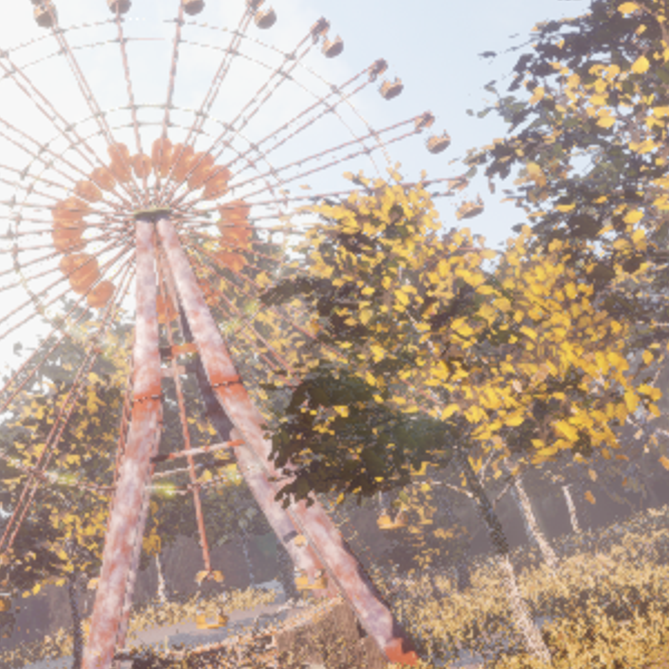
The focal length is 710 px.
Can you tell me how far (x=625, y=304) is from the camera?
1467 inches

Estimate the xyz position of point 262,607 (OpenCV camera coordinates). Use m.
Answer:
(-8.35, 28.30, 77.91)

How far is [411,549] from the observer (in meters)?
57.0

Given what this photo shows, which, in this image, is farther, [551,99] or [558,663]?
[551,99]

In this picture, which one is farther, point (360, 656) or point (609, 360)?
point (360, 656)

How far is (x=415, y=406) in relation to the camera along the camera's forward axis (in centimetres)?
2809

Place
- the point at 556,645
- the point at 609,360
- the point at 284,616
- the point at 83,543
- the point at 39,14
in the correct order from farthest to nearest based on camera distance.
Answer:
the point at 284,616 > the point at 39,14 > the point at 83,543 > the point at 556,645 > the point at 609,360

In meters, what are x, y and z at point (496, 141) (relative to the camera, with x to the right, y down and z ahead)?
(8.27, -10.45, 38.76)

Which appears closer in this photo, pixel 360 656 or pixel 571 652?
pixel 571 652

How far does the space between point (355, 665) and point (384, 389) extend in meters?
17.5

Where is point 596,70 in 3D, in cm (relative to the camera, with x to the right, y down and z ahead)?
(1288, -1353, 3718)

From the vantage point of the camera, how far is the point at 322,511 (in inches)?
1437

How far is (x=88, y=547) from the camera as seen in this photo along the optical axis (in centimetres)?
4376

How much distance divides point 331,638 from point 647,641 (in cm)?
1552

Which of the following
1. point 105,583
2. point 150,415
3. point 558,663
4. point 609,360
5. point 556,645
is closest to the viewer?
point 609,360

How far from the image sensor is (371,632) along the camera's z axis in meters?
34.9

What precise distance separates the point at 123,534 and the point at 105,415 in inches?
719

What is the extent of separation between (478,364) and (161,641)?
149 feet

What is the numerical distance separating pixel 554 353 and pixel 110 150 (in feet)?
102

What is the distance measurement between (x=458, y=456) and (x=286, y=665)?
1584cm

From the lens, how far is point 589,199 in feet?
100

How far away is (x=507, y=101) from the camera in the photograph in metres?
37.1

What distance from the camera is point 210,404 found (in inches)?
1714
